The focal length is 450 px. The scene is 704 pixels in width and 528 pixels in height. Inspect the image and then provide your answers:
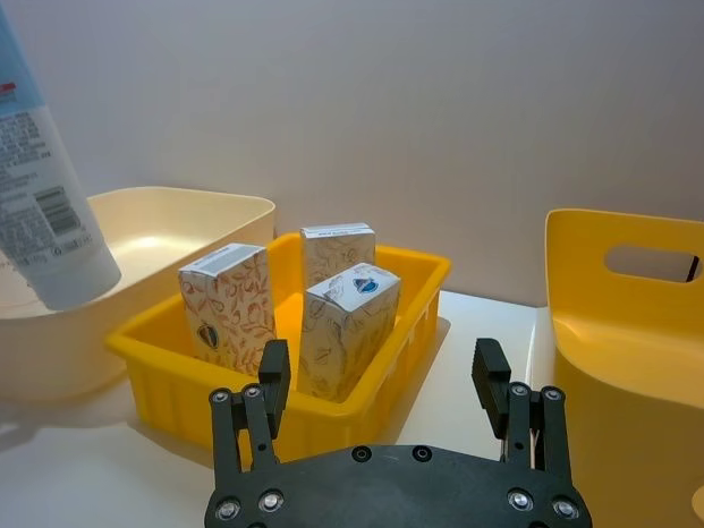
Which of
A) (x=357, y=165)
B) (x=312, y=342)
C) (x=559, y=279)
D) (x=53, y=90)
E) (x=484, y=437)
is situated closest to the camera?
(x=312, y=342)

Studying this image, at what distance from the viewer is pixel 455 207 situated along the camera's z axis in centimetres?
48.8

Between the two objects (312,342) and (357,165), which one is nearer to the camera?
(312,342)

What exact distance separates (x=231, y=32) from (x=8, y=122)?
34.6 centimetres

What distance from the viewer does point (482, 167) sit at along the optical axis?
1.513 feet

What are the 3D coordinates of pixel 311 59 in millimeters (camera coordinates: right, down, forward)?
(-45, -226, 491)

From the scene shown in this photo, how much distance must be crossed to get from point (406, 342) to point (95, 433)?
224 mm

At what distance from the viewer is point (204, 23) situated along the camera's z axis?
0.526 m

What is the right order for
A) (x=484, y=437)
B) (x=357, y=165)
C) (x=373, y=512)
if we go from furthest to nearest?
(x=357, y=165) > (x=484, y=437) > (x=373, y=512)

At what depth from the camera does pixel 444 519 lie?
0.103 metres

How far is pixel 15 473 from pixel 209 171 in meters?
0.417

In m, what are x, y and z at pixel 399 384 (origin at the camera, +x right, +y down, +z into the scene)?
(0.036, 0.092, 0.337)

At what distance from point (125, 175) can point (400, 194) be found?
43.4 cm

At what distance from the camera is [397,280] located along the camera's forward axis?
29.8cm

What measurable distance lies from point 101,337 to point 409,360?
231 millimetres

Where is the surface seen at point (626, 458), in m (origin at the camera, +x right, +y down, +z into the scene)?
(0.117, 0.083, 0.187)

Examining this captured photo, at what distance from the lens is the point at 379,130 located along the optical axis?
0.490m

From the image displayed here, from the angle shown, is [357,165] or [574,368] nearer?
[574,368]

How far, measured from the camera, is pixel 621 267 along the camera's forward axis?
44.0cm

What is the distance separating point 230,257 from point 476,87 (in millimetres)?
292

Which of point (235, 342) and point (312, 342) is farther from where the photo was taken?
point (235, 342)

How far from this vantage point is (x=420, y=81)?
1.492ft

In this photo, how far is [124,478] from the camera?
0.889ft
